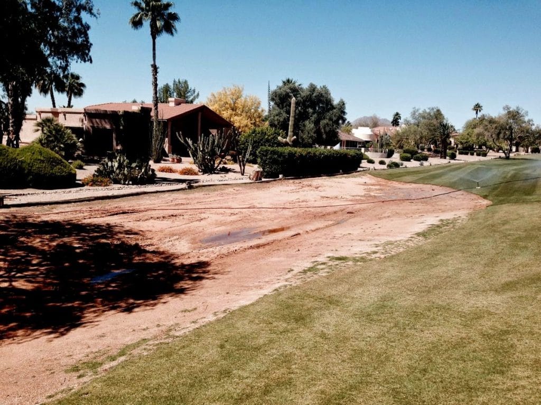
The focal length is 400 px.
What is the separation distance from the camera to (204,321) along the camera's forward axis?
614cm

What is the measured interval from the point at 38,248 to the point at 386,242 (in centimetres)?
933

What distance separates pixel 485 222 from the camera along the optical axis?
13242mm

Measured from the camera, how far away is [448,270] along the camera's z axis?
26.4 feet

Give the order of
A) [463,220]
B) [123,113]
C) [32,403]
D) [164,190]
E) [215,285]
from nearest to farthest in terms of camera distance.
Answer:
[32,403], [215,285], [463,220], [164,190], [123,113]

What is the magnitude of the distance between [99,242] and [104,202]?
586 centimetres

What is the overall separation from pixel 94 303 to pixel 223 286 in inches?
96.1

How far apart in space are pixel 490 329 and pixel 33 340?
639cm

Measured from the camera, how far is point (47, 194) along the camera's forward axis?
54.6ft

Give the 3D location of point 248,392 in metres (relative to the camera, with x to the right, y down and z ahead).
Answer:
(-0.23, 1.96, 4.09)

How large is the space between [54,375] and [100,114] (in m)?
36.1

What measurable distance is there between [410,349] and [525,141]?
85139mm

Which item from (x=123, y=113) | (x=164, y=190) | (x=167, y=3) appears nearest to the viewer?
(x=164, y=190)

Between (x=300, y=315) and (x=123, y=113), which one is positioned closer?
(x=300, y=315)

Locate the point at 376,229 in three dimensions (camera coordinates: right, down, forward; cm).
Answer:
(360, 92, 1343)

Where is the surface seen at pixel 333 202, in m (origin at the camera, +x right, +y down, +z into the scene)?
(3.12, 0.01, 19.61)

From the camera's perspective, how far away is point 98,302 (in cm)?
745

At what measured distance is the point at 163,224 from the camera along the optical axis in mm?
13758

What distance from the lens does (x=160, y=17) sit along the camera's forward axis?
135 ft

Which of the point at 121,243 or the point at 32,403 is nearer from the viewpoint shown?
the point at 32,403

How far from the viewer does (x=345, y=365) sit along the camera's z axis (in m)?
4.51

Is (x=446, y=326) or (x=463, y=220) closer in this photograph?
(x=446, y=326)

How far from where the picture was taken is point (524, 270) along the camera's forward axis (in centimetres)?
742
